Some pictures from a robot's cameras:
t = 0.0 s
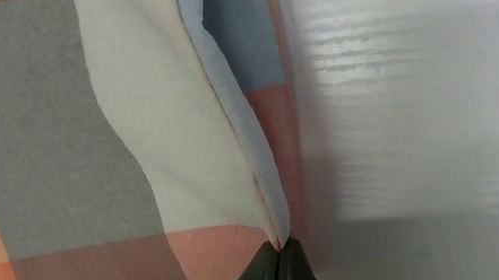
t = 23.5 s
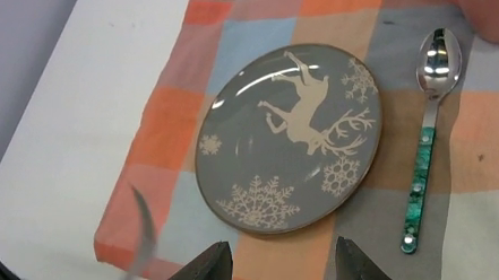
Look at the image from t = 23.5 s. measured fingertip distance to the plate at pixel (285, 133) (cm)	33.2
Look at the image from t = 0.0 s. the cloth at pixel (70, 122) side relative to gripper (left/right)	left
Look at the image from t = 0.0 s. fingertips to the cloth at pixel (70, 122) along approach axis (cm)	5.7
